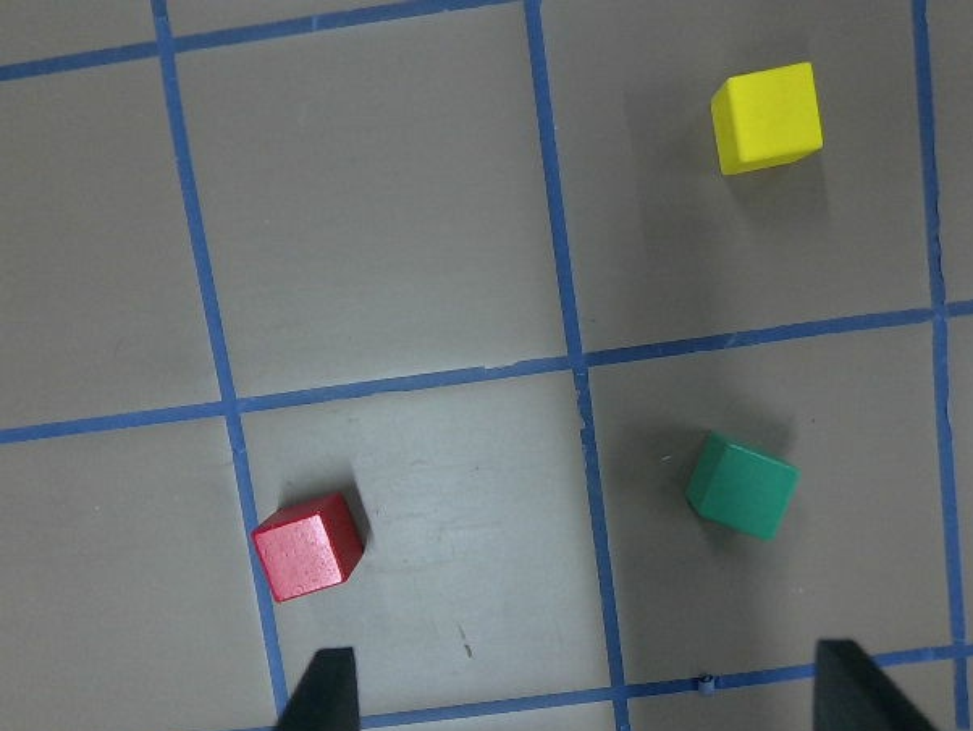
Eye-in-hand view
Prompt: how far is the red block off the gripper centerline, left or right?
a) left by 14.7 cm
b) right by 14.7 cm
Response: a

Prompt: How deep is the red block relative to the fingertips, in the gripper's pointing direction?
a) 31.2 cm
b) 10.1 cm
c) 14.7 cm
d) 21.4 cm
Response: a

